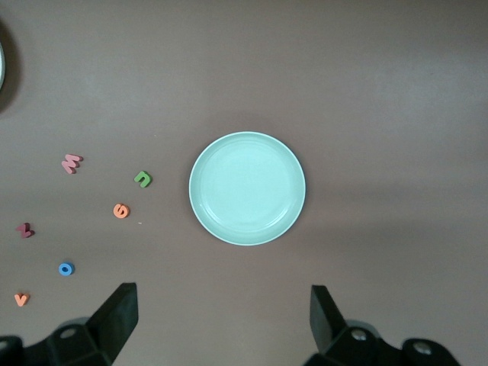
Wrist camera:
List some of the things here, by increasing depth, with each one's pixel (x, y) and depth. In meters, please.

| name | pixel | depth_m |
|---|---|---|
| turquoise plate | [246, 188] | 0.523 |
| orange letter | [120, 210] | 0.534 |

